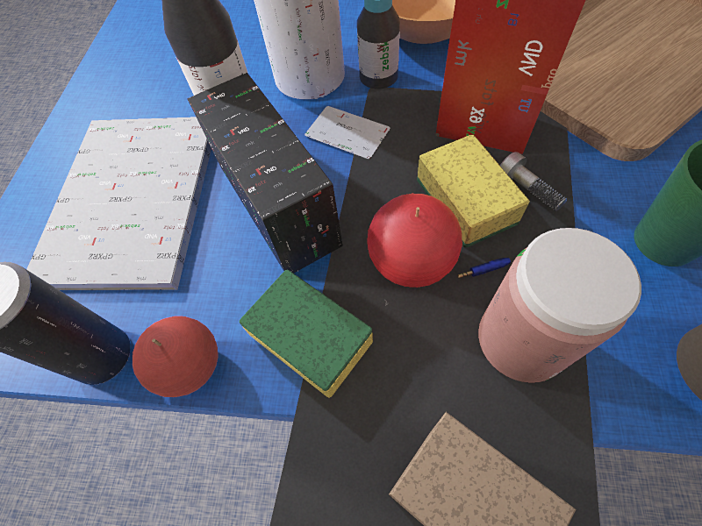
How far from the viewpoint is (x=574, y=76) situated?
0.52m

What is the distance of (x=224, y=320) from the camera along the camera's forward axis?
1.298 feet

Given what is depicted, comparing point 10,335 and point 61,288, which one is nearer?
point 10,335

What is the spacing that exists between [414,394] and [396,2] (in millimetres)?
531

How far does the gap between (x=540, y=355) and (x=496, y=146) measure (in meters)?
0.26

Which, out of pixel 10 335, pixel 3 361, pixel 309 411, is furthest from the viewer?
pixel 3 361

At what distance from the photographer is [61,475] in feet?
3.97

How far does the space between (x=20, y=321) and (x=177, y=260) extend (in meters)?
0.16

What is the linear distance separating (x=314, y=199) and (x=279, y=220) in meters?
0.03

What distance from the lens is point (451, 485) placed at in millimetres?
232

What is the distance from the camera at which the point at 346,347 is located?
1.117 ft

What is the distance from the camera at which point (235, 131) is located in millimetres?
371

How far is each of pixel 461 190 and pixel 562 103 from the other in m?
0.21

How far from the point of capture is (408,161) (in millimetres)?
469

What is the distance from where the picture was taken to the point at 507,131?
44.5cm

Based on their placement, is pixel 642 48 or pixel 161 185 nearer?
pixel 161 185

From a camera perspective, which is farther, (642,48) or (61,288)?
(642,48)

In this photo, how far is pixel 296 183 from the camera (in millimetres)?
339

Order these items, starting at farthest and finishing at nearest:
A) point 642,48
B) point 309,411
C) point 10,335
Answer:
point 642,48 > point 309,411 > point 10,335

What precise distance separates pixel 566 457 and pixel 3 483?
60.24 inches

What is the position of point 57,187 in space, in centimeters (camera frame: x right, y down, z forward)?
(-33.6, -8.7, 48.8)

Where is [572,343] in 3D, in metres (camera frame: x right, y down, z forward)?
(0.133, 0.048, 0.257)

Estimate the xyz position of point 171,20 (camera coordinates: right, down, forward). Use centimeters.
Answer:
(-15.3, -20.7, 36.4)
